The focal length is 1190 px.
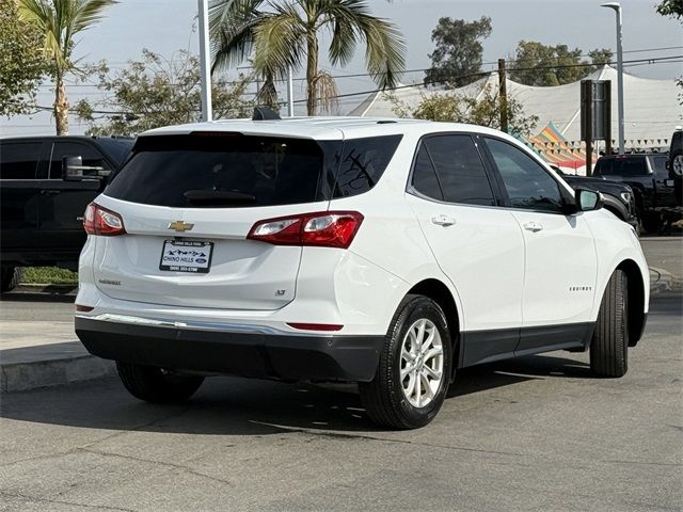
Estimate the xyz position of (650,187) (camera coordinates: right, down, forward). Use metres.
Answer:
(7.38, -1.64, 28.44)

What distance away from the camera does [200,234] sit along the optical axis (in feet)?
21.6

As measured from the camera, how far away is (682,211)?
2717 cm

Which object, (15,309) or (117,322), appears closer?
(117,322)

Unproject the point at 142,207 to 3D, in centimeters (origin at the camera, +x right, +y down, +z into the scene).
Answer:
(-114, -28, 685)

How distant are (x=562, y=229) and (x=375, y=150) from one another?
6.44 ft

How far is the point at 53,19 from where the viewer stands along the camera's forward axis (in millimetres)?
22312

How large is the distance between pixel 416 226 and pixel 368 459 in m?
1.42

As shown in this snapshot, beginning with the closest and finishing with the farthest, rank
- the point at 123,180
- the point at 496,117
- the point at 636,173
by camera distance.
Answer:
the point at 123,180
the point at 636,173
the point at 496,117

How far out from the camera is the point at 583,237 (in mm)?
8406

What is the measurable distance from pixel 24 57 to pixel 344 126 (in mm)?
16024

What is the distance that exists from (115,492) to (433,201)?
8.72ft

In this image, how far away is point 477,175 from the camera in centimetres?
770

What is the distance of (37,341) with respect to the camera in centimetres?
976

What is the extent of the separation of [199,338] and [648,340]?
18.1 feet

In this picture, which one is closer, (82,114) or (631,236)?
(631,236)

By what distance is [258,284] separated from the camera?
6.42 metres

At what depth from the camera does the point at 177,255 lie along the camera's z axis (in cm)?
668

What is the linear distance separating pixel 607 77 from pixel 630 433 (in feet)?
208

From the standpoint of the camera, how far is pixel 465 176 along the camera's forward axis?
758 cm

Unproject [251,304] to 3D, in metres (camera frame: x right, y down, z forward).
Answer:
(-0.49, 0.26, 6.46)

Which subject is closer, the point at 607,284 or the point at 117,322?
the point at 117,322

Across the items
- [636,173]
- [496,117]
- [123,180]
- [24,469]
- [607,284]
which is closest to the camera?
[24,469]
